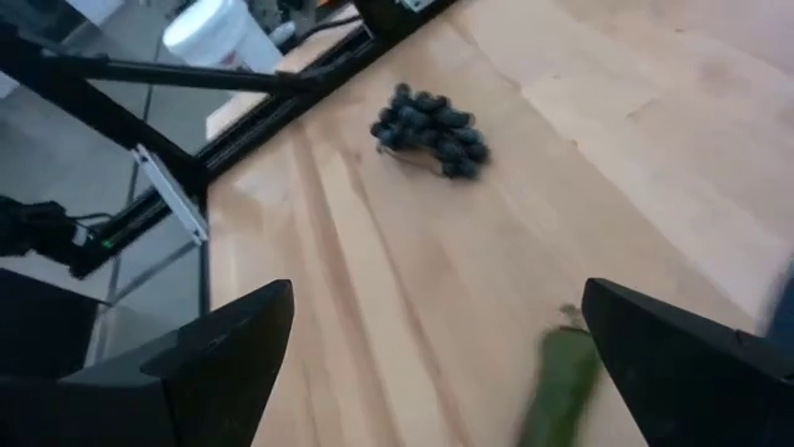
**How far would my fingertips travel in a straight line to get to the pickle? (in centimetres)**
17.0 centimeters

